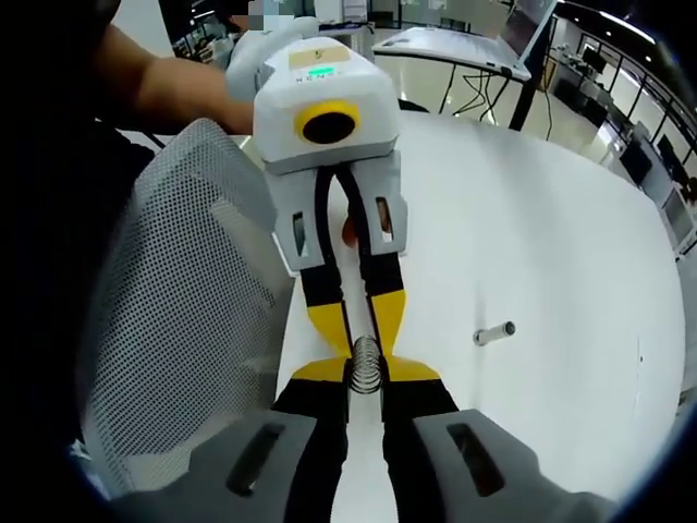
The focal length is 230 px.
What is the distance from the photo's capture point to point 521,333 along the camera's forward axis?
19.2 centimetres

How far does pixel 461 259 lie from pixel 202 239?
0.857ft

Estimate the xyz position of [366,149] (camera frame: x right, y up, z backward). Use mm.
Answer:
(5, 60, -119)

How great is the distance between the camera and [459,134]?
34.1cm

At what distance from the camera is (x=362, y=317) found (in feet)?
0.712

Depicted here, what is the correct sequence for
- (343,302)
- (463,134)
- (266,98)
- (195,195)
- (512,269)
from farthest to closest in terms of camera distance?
(463,134), (512,269), (195,195), (343,302), (266,98)

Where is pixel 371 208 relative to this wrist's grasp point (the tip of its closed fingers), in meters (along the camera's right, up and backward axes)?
(0.004, 0.091, -0.009)

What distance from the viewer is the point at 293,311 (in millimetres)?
225

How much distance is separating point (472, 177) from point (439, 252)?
0.143 m

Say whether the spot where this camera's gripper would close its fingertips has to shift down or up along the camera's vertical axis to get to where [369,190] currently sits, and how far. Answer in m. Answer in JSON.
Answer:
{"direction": "up", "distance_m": 0.102}

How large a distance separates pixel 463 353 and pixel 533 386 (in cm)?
10.1

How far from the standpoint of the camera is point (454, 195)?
0.276m

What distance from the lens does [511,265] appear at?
8.97 inches

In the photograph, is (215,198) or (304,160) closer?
(304,160)

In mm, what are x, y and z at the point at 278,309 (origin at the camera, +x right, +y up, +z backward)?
(-94, -62, -257)

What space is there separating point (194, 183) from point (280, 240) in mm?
112

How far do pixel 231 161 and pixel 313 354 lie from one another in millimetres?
198

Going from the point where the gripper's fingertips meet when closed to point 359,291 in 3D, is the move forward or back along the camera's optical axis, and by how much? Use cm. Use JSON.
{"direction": "forward", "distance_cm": 10.4}

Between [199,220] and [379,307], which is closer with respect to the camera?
[379,307]

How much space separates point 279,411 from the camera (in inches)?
2.38

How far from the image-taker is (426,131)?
34.6 centimetres

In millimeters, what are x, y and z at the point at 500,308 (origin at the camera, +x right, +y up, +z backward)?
(151, -55, -207)

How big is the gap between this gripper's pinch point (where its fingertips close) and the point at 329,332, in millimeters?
28

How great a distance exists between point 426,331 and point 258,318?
0.580 ft

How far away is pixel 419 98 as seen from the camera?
177.7cm

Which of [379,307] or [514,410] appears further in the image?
[514,410]

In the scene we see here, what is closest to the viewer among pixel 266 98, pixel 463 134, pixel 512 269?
pixel 266 98
